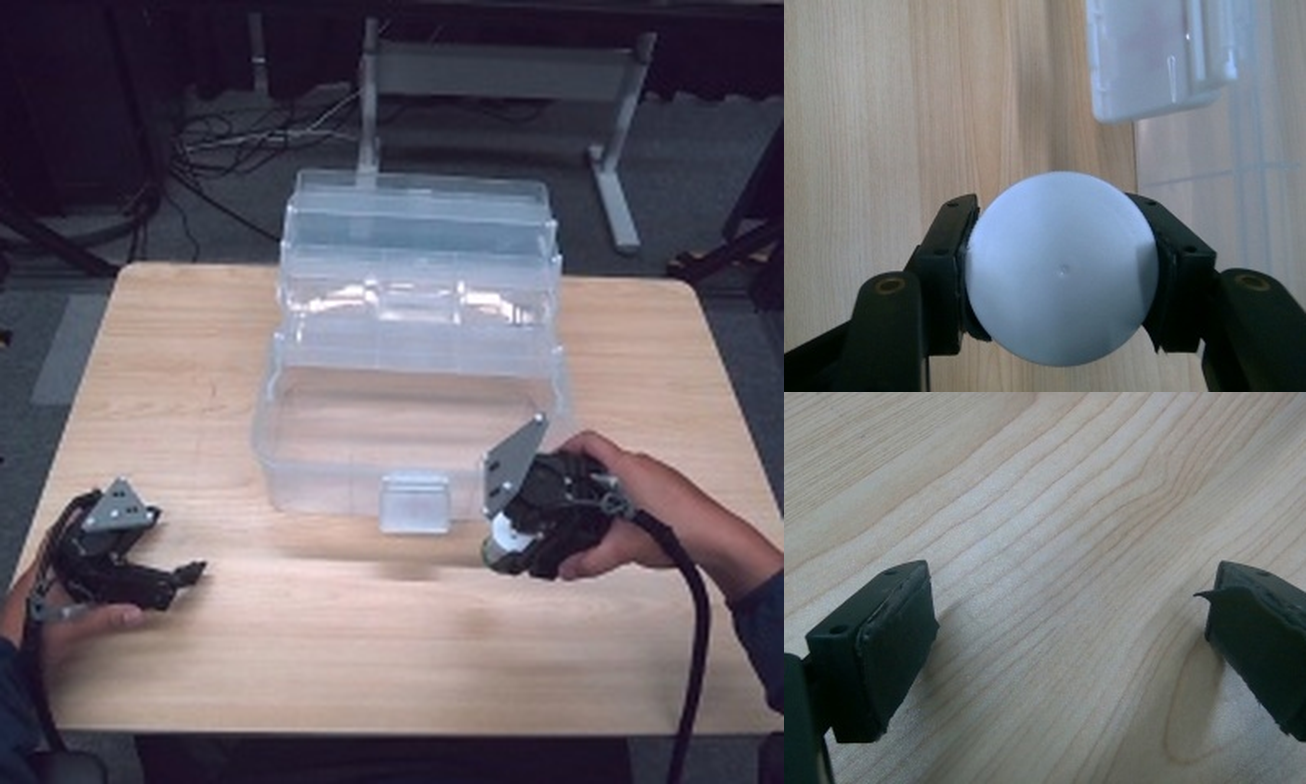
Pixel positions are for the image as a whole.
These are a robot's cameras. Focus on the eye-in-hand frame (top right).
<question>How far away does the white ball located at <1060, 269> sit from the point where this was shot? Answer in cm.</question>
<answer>7.7 centimetres</answer>
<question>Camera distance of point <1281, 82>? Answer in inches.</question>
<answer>9.3 inches</answer>
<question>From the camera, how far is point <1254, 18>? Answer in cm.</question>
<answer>23.4 centimetres</answer>
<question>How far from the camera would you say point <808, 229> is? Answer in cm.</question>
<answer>18.3 centimetres</answer>
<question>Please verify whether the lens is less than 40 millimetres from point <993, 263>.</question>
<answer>no</answer>
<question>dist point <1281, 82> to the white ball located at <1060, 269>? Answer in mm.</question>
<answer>234 millimetres</answer>
